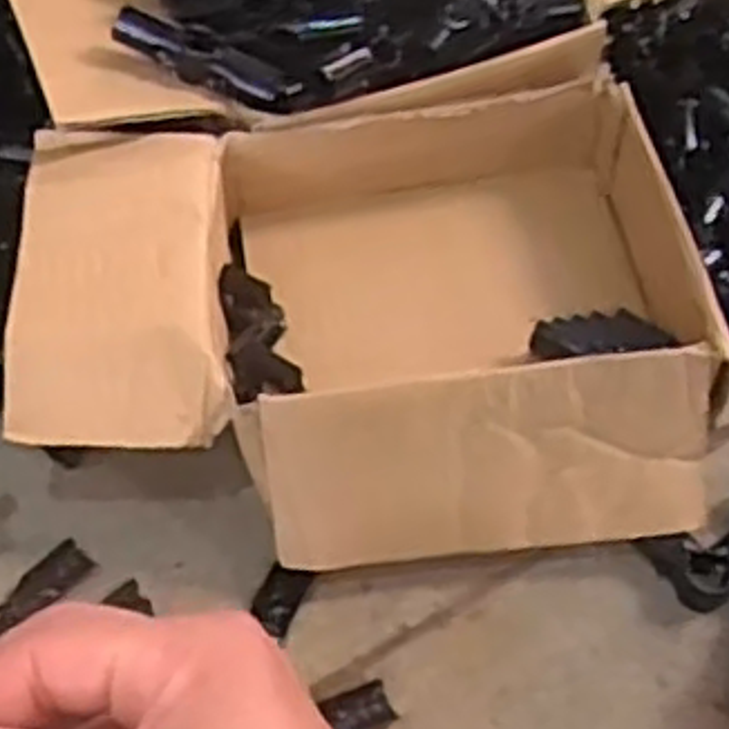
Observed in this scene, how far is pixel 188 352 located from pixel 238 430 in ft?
0.20

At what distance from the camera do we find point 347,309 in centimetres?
101.8

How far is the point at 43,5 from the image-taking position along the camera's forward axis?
3.315ft

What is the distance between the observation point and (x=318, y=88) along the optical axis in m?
0.97

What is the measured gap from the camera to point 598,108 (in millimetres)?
1030

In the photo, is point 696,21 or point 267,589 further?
point 696,21

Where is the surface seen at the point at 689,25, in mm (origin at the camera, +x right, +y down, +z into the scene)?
(295, -307, 1158)

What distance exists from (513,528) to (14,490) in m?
0.37

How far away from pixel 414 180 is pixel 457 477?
0.892ft

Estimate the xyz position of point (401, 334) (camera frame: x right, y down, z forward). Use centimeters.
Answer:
(3.0, -2.4, 102.0)

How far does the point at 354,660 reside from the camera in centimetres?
85.0

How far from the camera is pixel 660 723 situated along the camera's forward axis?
82.3cm

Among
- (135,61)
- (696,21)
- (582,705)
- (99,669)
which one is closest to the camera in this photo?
(99,669)

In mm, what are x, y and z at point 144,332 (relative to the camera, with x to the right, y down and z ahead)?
(-148, -22, 836)

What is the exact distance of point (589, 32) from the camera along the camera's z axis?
3.476 feet

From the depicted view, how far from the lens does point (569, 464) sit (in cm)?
86.9

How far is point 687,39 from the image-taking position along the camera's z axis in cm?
114.3

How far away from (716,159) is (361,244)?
304 millimetres

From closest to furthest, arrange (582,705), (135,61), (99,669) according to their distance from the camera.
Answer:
(99,669) → (582,705) → (135,61)

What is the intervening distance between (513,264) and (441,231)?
0.07 metres

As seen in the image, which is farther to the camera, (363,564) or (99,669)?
(363,564)

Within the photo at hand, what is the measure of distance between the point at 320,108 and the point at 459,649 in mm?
424

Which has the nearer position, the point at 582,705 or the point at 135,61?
the point at 582,705
